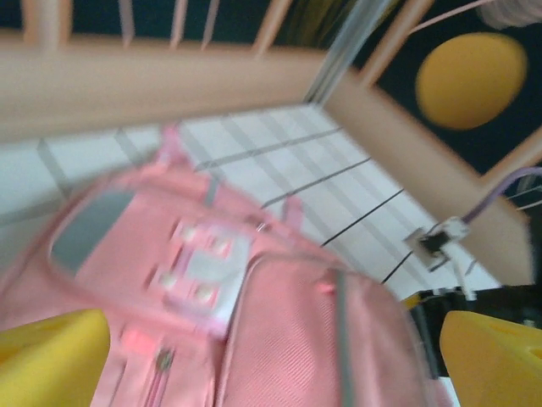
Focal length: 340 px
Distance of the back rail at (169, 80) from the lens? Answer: about 52.6 centimetres
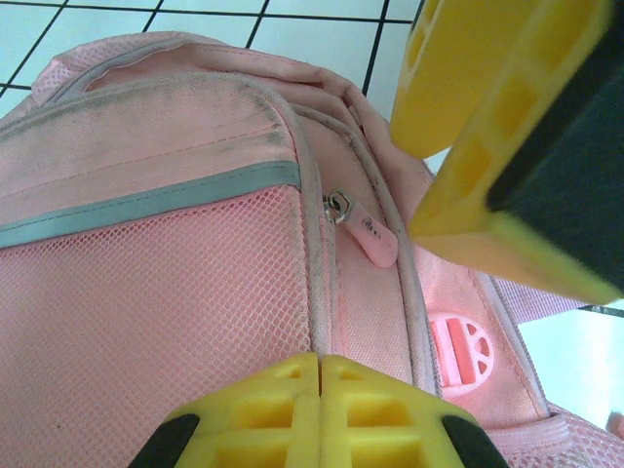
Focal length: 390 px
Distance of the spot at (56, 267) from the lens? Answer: about 13.6 centimetres
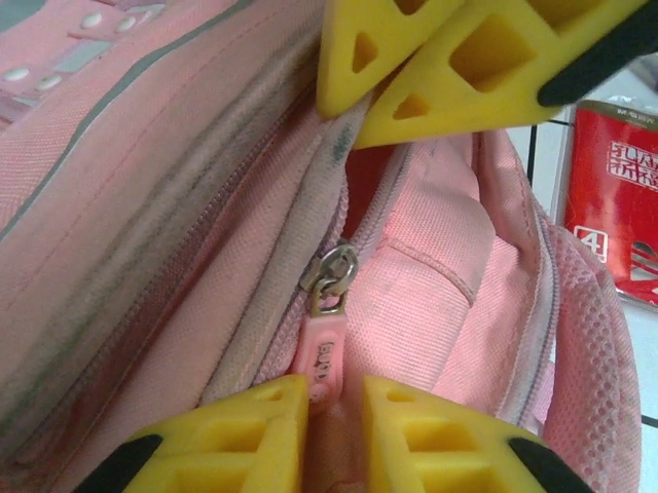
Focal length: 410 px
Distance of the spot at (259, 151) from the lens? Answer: about 9.2 centimetres
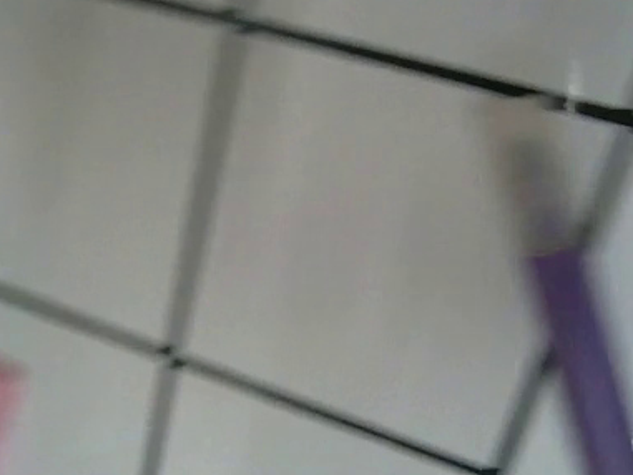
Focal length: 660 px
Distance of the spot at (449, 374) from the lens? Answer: about 17.7 centimetres
